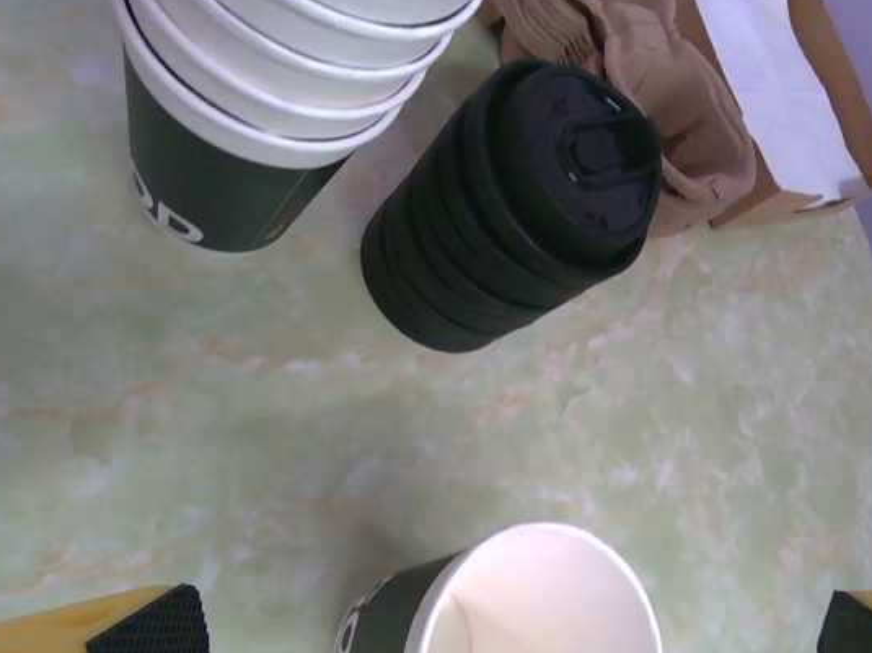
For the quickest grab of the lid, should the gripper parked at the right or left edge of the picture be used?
right
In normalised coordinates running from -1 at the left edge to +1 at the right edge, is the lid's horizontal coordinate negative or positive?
positive
